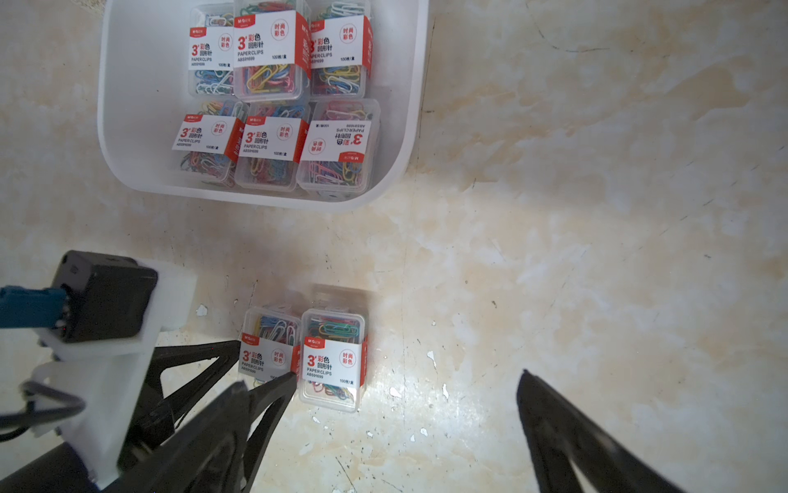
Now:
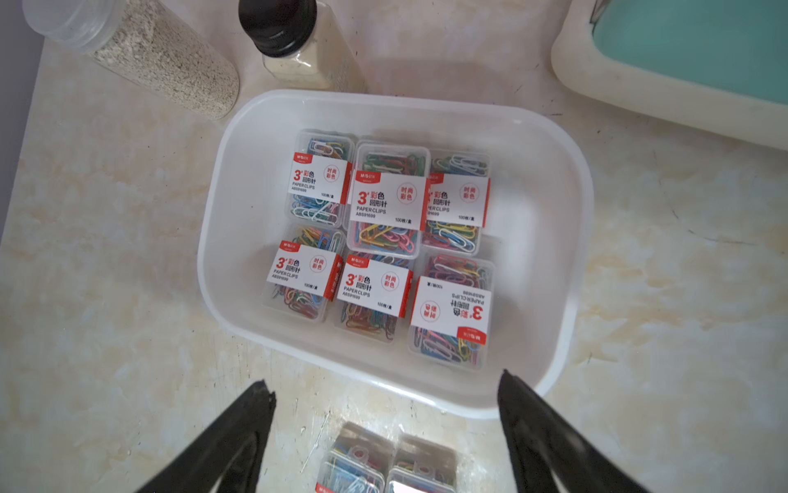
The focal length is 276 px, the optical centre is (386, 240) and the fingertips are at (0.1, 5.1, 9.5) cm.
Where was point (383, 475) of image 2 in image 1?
[301, 316]
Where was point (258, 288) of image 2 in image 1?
[167, 163]
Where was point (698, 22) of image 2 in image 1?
out of view
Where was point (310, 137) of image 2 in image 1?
[206, 14]
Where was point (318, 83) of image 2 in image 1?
out of view
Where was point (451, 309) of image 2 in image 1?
[335, 141]
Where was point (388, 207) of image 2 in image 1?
[265, 46]
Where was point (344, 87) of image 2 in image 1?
out of view
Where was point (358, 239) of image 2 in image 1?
[247, 90]
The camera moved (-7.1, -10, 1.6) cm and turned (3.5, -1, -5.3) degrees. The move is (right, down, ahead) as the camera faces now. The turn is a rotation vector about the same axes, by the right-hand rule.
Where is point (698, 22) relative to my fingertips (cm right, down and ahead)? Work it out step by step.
Match in image 1: out of view, so can't triangulate
Depth ≈ 13.6 cm
Right of the camera ≈ 15.5 cm
Down from the camera ≈ -10.0 cm
From the fingertips = (right, down, depth) - fingertips = (15.5, -10.0, 13.6) - (0.1, 5.1, 9.5) = (15.4, -15.1, 4.1) cm
Is that point where the fingertips would close? no
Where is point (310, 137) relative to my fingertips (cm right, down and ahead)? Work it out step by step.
Match in image 1: (206, 14)
Lens distortion: small
Corrected for the turn = (206, 14) rotated by (-3.5, 1, 5.3) degrees = (241, 29)
Disparity in y = 29 - 137 = -108 px
Pixels from centre = 29 - 240 = -211 px
Depth = (focal length × move down - pixels from centre × move ahead) / disparity = (276 × (-10) - (-211) × 1.6) / (-108) = (-2760 - (-337.6)) / (-108) = -2422.4 / (-108) = 22.4 cm
Right of the camera ≈ -6.1 cm
Down from the camera ≈ -7.7 cm
From the fingertips = (right, down, depth) - fingertips = (-6.1, -7.7, 22.4) - (0.1, 5.1, 9.5) = (-6.2, -12.8, 12.9) cm
Is that point where the fingertips would close? no
